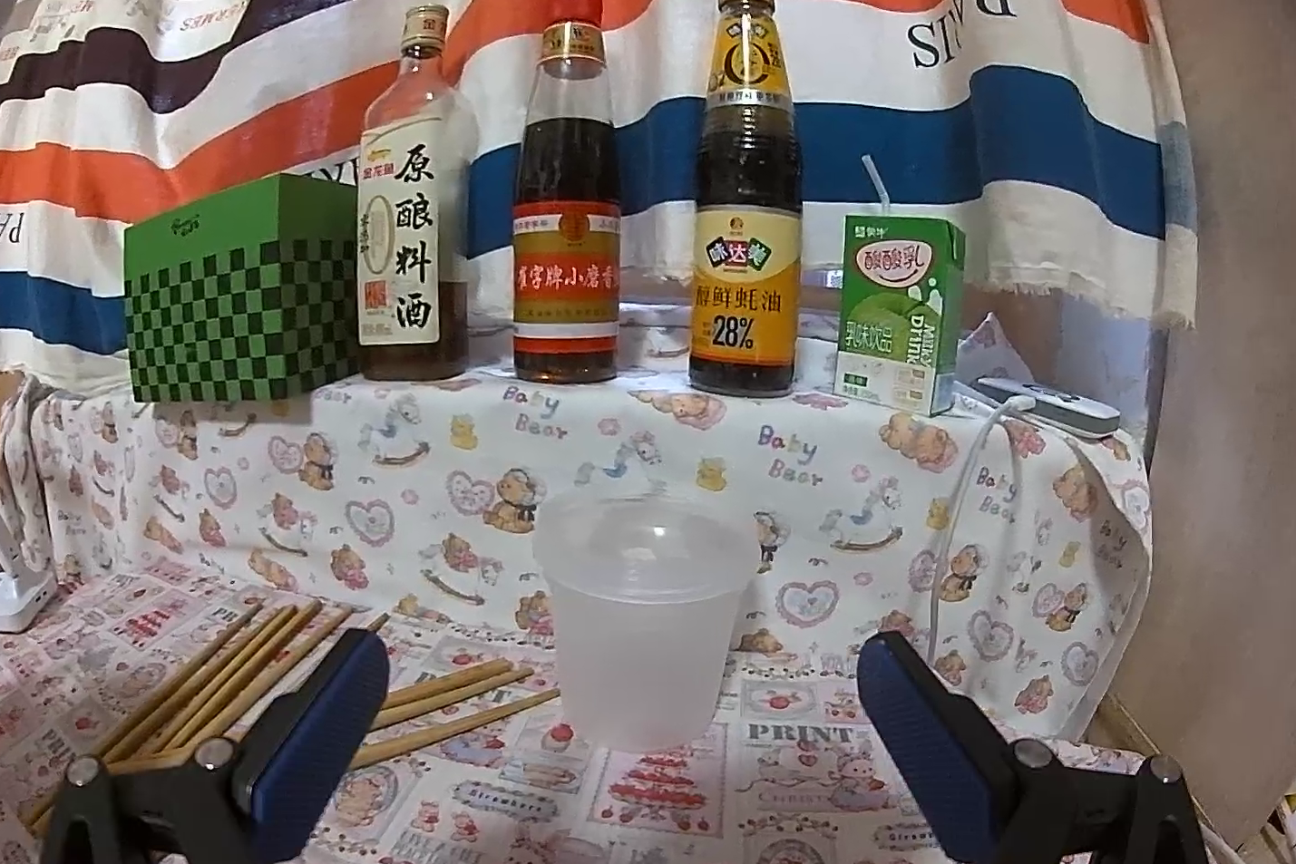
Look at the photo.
Query: Along the viewing direction, how far away is the green checkered box?
[a] 15.2 cm [b] 24.8 cm [c] 66.2 cm [d] 40.5 cm
Result: [b] 24.8 cm
Query: How wide do my fingers need to spread to hold the translucent plastic cup?
[a] 16.3 cm [b] 7.3 cm [c] 10.9 cm
Result: [b] 7.3 cm
